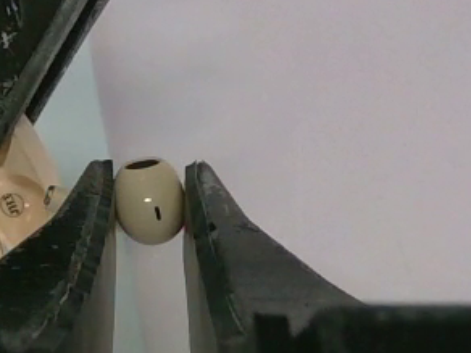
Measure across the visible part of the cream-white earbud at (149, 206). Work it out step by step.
Real size: about 1.9 cm
Opposite edges: (149, 158), (149, 244)
Size in pixels = 244 - 158 = 86 px
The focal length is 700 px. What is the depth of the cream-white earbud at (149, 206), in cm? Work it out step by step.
Distance = focal length * real size / size in pixels = 700 * 1.9 / 86 = 15.5 cm
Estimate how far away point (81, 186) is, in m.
0.126
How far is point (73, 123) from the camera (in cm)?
71.0
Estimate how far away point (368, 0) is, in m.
0.645
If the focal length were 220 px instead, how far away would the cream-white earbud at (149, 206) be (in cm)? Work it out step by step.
Distance = focal length * real size / size in pixels = 220 * 1.9 / 86 = 4.9 cm
